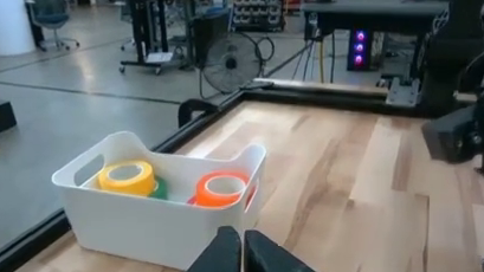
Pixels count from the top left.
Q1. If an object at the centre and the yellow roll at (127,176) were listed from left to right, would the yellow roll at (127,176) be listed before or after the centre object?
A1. Before

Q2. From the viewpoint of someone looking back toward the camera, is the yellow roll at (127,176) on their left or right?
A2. Right

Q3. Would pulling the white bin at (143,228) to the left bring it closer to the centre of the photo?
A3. No

